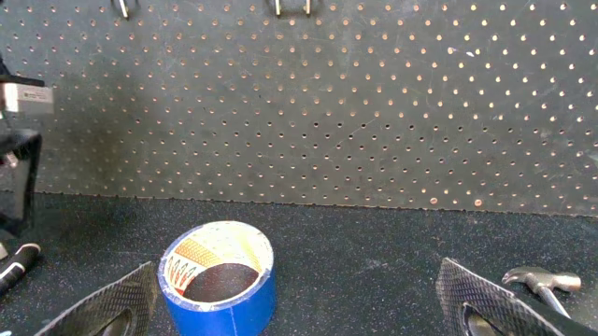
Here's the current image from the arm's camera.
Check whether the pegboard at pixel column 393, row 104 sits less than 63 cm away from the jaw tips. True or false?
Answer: True
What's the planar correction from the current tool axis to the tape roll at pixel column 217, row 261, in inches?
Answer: left 3.2 / down 5.8
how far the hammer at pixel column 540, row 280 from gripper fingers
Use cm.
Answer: 27.5
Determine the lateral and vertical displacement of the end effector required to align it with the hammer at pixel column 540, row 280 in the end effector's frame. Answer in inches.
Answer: right 8.2 / down 5.3
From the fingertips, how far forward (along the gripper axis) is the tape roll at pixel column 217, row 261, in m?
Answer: 0.147
